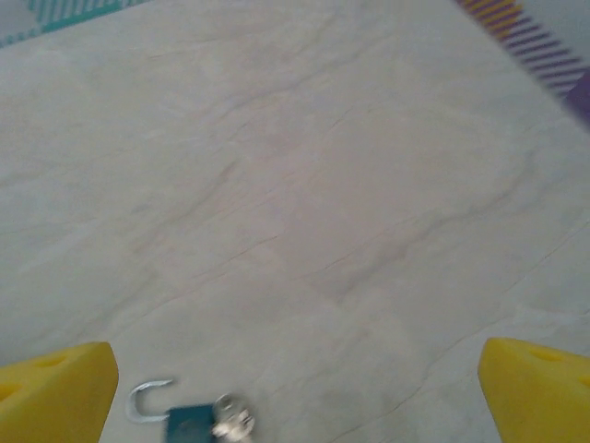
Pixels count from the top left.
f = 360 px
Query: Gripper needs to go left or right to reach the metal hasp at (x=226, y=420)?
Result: left
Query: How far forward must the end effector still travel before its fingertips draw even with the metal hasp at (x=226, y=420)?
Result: Looks like 0.056 meters.
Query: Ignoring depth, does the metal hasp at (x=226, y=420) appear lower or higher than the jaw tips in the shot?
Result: In the shot, the metal hasp at (x=226, y=420) appears lower than the jaw tips.
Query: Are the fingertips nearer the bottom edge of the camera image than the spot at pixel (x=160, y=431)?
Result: No.
